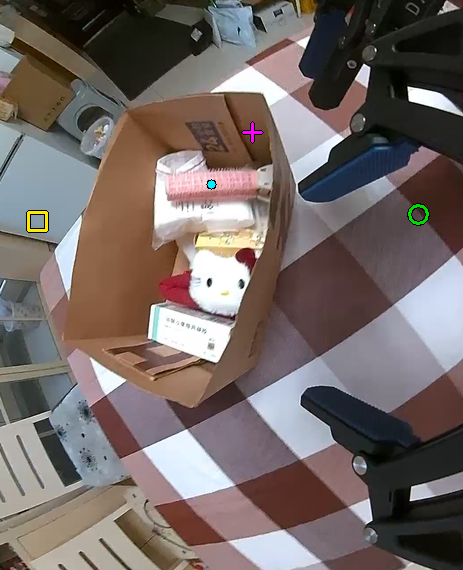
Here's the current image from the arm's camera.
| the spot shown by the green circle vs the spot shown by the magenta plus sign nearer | spot shown by the magenta plus sign |
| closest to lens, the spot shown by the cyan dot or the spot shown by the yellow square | spot shown by the cyan dot |
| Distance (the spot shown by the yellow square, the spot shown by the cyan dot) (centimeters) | 156.8 |
